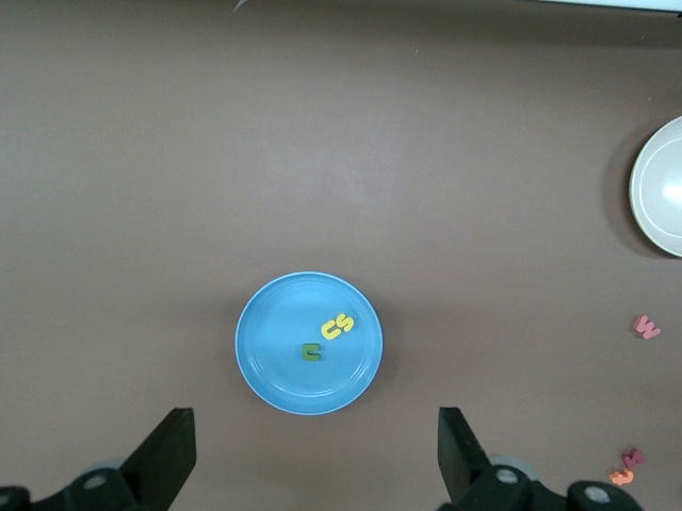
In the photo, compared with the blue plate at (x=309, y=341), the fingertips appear lower.
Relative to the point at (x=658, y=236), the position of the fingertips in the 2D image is lower.
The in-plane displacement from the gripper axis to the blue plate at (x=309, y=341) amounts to 3.9 centimeters to the left and 8.6 centimeters down.
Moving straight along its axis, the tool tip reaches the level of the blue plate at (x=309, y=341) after 40.4 centimeters.
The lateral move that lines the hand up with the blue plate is 3.9 centimeters to the left.
